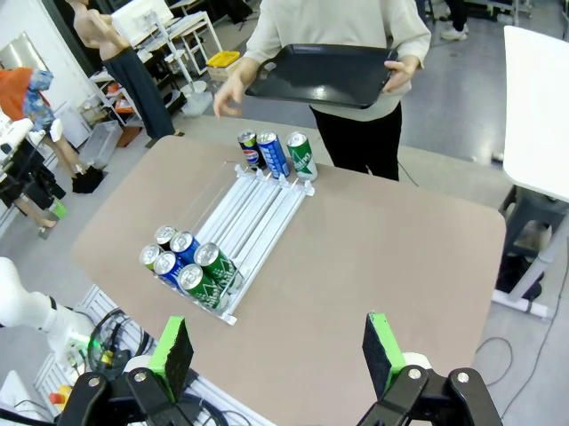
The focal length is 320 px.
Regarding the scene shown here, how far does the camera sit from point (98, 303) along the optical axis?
3.139 feet

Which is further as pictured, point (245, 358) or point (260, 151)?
point (260, 151)

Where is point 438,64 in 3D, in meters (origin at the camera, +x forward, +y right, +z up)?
(2.535, 1.436, 1.450)

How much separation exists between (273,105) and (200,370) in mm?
2504

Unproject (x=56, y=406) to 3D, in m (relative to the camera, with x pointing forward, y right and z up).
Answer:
(0.744, -0.762, -0.627)

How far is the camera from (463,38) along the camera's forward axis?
106.30 inches

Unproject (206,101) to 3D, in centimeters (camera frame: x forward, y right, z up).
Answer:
(301.8, -78.3, 117.8)

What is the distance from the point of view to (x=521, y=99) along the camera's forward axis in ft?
2.641

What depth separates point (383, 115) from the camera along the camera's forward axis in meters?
0.972

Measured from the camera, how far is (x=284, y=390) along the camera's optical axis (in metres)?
0.535

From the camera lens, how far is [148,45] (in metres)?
2.686

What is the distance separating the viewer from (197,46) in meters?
3.434

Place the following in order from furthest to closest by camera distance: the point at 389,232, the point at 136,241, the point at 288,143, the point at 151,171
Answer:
the point at 151,171
the point at 136,241
the point at 288,143
the point at 389,232

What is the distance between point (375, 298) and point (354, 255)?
0.108m

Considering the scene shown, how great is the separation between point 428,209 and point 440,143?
1574mm

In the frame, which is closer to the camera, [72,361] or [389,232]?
[389,232]

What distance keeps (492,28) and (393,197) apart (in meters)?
3.766

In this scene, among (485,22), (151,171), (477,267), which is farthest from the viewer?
(485,22)

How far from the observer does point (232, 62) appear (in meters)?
3.106

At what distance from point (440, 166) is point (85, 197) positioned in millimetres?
3165

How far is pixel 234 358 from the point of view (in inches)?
23.58

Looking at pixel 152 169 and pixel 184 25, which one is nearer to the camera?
pixel 152 169

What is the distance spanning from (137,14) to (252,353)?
114.20 inches
